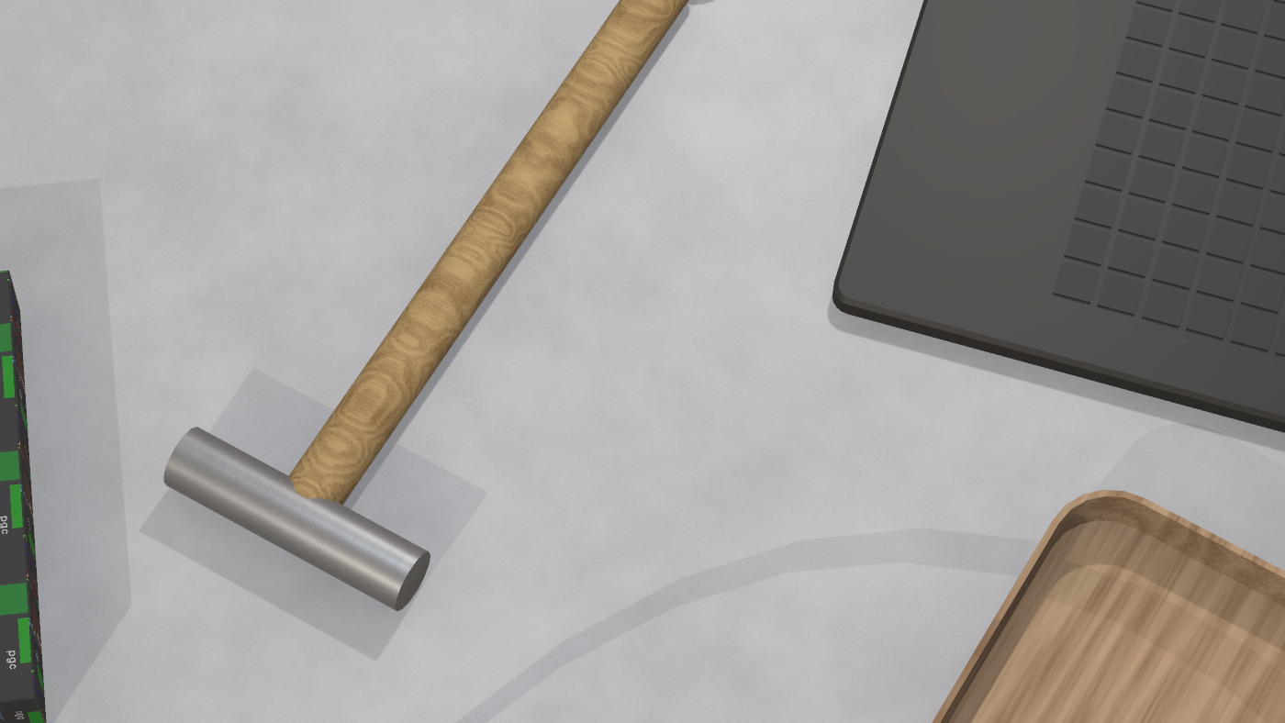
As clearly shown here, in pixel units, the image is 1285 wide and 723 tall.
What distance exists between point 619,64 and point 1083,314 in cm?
22.5

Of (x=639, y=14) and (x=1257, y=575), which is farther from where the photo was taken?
(x=639, y=14)

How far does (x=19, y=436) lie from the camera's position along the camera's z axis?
148.4 centimetres

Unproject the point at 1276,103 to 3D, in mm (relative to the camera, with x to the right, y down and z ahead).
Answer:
(272, -111, 1593)

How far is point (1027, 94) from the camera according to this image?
1594 millimetres

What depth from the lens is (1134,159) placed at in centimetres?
157.9

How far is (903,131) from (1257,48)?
161 millimetres

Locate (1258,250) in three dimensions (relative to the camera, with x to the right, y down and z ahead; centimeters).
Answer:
(25.9, -4.7, 155.8)

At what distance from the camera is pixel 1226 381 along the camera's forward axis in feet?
5.021

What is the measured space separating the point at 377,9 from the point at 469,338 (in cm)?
16.8

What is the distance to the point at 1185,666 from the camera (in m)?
1.480

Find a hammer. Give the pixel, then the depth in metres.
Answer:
(419, 341), 1.518 metres

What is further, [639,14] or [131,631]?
[639,14]

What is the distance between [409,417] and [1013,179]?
27.6cm

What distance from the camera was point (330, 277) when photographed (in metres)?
1.559

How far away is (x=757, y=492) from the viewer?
1516 millimetres

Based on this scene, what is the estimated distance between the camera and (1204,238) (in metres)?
1.562
